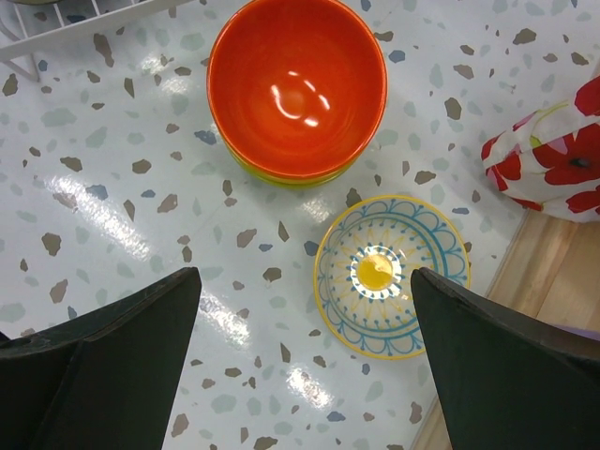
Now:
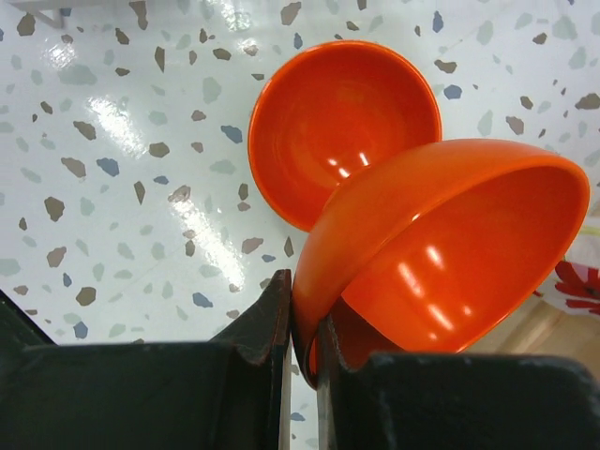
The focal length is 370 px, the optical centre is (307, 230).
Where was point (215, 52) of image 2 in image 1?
[176, 71]
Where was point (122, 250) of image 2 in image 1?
[121, 271]
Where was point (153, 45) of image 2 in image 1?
[121, 77]
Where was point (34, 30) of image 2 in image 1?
[17, 89]
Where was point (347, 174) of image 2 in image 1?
[315, 123]
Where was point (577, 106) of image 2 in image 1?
[514, 42]
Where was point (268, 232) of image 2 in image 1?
[259, 221]
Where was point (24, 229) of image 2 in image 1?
[25, 270]
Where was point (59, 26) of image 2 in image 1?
[38, 80]
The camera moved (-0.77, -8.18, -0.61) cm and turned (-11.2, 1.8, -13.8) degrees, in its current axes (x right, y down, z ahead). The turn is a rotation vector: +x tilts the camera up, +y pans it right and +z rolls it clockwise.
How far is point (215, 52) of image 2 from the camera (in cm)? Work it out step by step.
In image 1: (176, 71)
Lens distortion: small
Corrected for the turn = (176, 71) rotated by (11.2, -1.8, 13.8) degrees = (203, -59)
Parallax in y = -59 - 52 = -111 px
Pixels from centre = -59 - 230 = -289 px
Depth = (focal length * move down - pixels from centre * move ahead) / parallax = (370 * (-8.18) - (-289) * (-0.61)) / (-111) = (-3026.6 - 176.29) / (-111) = -3202.89 / (-111) = 28.9 cm
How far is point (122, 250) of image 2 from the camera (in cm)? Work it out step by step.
In image 1: (121, 271)
Lens distortion: small
Corrected for the turn = (121, 271) rotated by (11.2, -1.8, 13.8) degrees = (109, 151)
Parallax in y = 151 - 250 = -99 px
Pixels from centre = 151 - 230 = -79 px
Depth = (focal length * move down - pixels from centre * move ahead) / parallax = (370 * (-8.18) - (-79) * (-0.61)) / (-99) = (-3026.6 - 48.19) / (-99) = -3074.79 / (-99) = 31.1 cm
